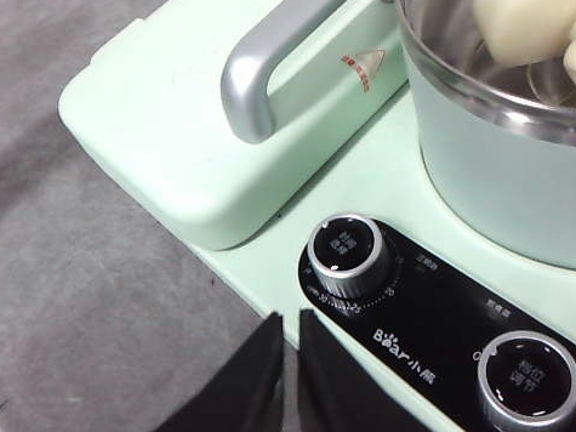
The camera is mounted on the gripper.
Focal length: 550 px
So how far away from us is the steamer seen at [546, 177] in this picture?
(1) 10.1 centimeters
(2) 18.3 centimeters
(2) 18.3 centimeters
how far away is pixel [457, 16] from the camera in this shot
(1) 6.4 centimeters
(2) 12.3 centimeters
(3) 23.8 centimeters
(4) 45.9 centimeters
(3) 23.8 centimeters
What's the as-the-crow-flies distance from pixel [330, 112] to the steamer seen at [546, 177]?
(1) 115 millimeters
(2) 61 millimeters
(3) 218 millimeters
(1) 115 millimeters
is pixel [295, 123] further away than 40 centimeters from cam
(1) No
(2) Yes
(1) No
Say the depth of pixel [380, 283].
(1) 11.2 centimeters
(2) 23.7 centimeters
(2) 23.7 centimeters
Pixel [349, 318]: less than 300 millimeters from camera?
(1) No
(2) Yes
(2) Yes
